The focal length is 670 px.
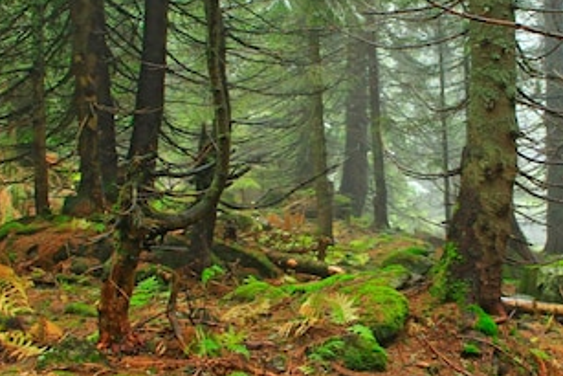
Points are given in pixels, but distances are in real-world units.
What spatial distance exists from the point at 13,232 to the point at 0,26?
14.4ft

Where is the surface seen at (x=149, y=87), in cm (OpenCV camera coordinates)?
(-180, -142, 964)

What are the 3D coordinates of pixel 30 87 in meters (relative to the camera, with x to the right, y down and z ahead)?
(-3.97, -1.65, 11.40)

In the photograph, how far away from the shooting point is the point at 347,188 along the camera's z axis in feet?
79.0

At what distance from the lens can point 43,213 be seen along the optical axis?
10.2m

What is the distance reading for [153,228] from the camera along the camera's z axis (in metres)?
4.74

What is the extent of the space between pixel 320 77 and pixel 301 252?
4.20 metres

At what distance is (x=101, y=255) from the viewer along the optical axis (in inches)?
351

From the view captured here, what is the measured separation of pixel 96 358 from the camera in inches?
189

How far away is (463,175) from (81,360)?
395 centimetres

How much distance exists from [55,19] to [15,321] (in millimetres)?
6856

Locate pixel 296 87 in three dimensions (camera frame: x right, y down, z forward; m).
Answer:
(0.48, -3.04, 20.07)

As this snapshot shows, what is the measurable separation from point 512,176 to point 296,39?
11.8 m

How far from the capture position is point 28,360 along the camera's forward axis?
4.94m

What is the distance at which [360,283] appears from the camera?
7.31 metres

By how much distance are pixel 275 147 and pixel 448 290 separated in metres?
17.3

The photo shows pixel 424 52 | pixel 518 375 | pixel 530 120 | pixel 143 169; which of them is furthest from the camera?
pixel 530 120

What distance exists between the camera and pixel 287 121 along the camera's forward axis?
20854mm

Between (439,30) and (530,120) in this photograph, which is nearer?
(439,30)

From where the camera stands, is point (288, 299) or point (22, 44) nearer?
point (288, 299)

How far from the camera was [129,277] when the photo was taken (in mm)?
4768

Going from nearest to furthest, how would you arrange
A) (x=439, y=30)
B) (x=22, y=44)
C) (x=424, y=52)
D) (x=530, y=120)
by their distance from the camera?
(x=22, y=44)
(x=439, y=30)
(x=424, y=52)
(x=530, y=120)

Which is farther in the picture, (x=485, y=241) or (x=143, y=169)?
(x=485, y=241)
